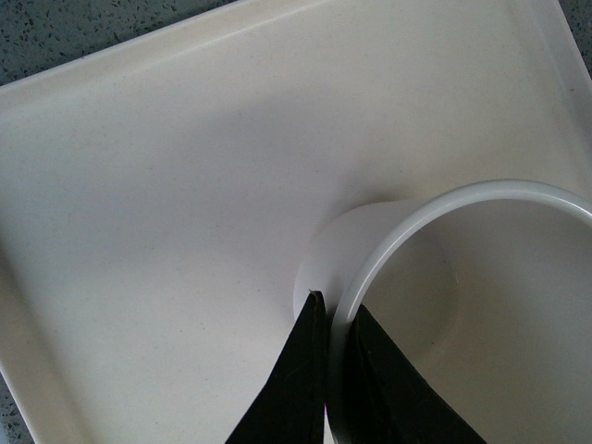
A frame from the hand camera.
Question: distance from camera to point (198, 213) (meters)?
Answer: I'd say 0.171 m.

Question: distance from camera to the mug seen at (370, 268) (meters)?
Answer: I'd say 0.079 m.

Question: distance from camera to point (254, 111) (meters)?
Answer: I'd say 0.177 m.

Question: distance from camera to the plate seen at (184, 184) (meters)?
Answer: I'd say 0.171 m.

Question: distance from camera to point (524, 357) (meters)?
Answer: I'd say 0.130 m.

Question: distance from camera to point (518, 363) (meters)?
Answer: I'd say 0.131 m.

